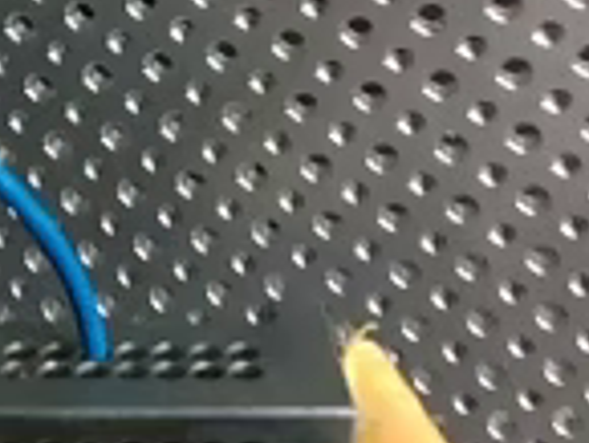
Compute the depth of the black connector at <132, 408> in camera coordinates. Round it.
About 11 centimetres
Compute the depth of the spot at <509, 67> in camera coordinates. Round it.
About 36 centimetres
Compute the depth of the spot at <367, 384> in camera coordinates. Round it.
About 13 centimetres
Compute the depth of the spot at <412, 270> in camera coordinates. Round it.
About 40 centimetres
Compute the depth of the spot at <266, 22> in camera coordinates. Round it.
About 36 centimetres
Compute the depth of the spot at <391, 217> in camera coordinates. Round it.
About 39 centimetres
